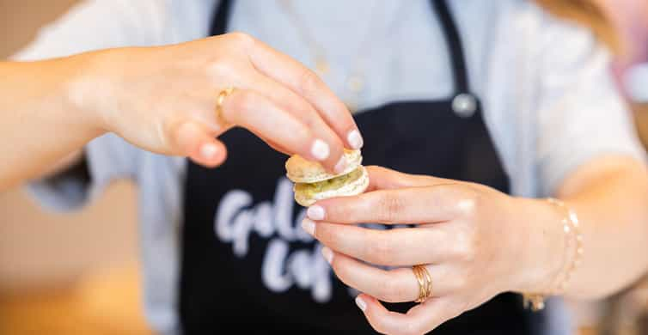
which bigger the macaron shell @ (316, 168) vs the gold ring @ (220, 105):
The macaron shell
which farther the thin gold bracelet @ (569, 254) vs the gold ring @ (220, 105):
The thin gold bracelet
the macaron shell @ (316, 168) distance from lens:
19 in
